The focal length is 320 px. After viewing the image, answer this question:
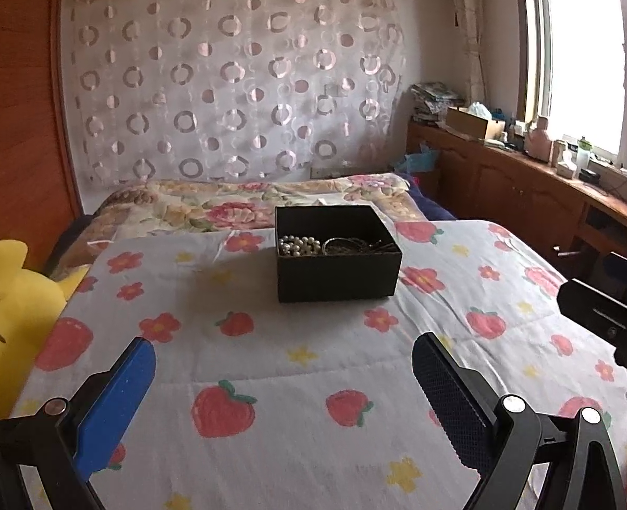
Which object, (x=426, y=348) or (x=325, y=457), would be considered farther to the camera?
(x=325, y=457)

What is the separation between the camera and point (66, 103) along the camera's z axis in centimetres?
147.3

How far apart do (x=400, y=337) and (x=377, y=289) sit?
0.062 m

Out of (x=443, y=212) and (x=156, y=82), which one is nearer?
(x=443, y=212)

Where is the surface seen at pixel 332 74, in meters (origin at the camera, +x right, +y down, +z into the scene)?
(0.149, -1.187, 1.882)

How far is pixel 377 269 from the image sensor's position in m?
0.320

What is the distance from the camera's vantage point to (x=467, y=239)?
473mm

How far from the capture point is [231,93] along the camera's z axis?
5.903 feet

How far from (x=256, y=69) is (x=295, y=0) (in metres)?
0.558

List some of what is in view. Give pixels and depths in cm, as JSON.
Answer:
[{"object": "strawberry-print quilt", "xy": [285, 378], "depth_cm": 24.8}, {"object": "open black cardboard jewelry box", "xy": [337, 260], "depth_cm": 30.8}]

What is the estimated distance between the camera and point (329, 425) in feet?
0.692

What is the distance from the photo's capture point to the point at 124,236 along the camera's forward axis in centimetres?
90.2

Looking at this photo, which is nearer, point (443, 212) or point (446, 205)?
point (443, 212)

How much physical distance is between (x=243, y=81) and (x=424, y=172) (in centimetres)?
127.7

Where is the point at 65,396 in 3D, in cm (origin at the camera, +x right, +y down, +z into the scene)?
(-20.7, 12.4, 19.2)

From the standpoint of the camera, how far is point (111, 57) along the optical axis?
1439 mm

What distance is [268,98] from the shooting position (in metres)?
1.883

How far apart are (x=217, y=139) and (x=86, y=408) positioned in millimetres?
2105
